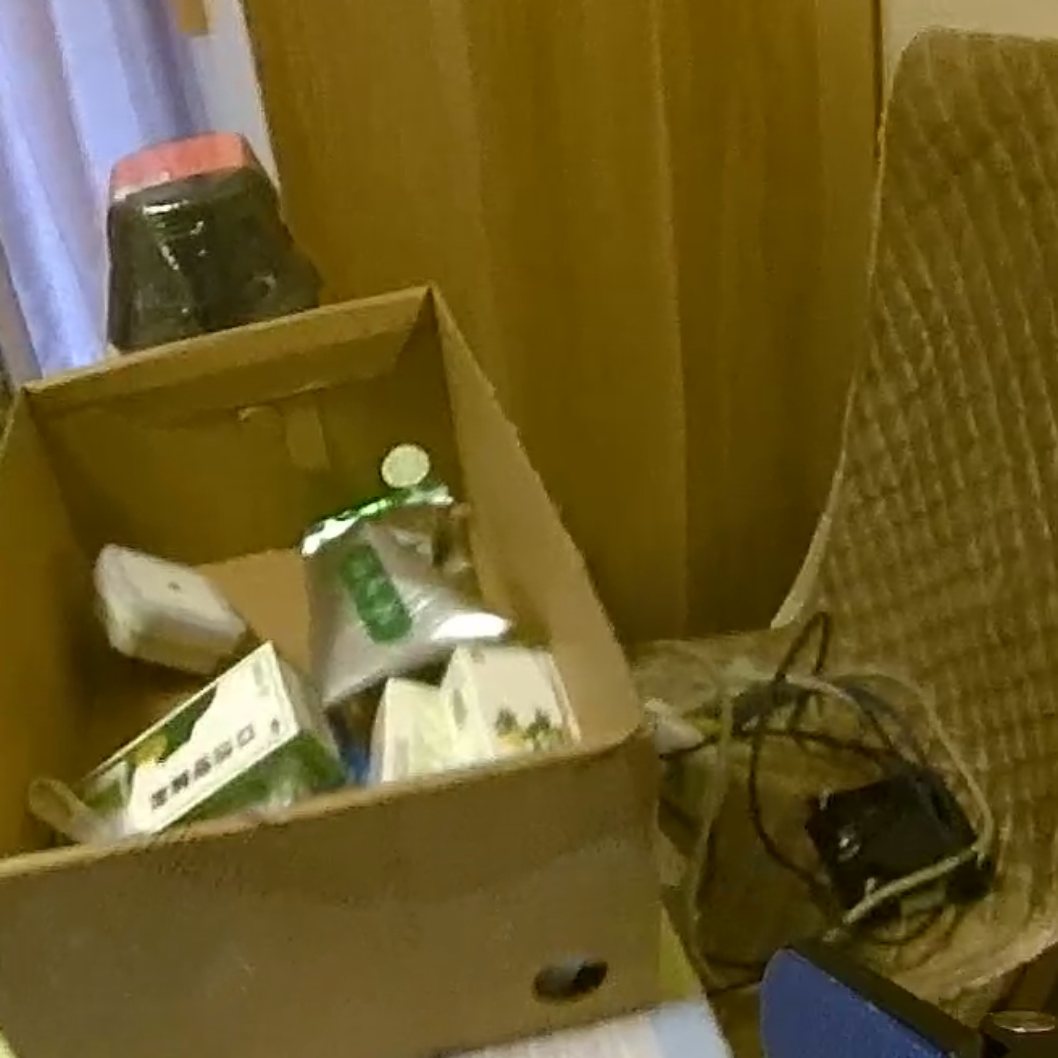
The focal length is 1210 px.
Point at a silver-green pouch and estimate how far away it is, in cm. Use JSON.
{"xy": [379, 592], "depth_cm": 49.9}
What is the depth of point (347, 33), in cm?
76.3
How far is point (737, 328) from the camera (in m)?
0.969
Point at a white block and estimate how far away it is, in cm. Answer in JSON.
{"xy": [157, 605], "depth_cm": 54.7}
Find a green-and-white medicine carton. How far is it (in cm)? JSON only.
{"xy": [218, 758], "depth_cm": 43.1}
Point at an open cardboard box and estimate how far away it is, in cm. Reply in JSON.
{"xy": [305, 928], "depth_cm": 33.8}
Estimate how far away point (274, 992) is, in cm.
35.4
